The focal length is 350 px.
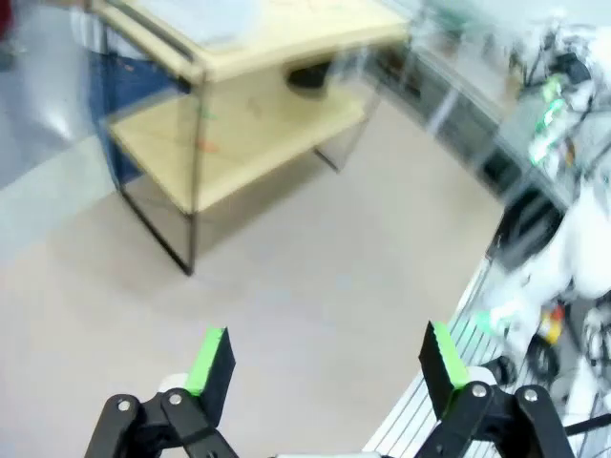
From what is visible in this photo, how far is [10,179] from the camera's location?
1.298 metres

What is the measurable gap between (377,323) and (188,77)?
492mm

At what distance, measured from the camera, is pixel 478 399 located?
8.4 centimetres

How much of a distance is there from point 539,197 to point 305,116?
213.6 cm

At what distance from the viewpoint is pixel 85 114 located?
5.433ft

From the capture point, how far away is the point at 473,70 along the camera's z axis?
1.693m

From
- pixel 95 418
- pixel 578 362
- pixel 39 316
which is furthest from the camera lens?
pixel 578 362

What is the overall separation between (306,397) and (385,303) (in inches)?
8.94

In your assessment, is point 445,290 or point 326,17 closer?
point 326,17

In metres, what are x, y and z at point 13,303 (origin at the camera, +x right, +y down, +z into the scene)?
(-0.446, 0.106, 0.385)

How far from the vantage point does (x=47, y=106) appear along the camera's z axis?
62.03 inches

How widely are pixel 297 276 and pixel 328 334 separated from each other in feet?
0.366

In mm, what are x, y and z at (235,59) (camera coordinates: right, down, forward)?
(-60, -147, 262)

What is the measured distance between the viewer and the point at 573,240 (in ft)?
1.987

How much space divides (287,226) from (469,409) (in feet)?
1.833

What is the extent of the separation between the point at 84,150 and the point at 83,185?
0.820 feet

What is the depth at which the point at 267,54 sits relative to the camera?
0.291 meters

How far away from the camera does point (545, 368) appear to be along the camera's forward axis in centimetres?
81.2

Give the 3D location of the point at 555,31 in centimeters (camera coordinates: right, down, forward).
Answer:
(49.6, -40.6, 47.2)

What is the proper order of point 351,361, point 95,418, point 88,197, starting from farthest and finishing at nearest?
point 88,197, point 351,361, point 95,418

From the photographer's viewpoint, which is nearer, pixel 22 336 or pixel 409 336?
pixel 22 336

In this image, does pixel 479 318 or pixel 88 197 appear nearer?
pixel 479 318

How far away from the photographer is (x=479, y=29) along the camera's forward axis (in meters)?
1.827
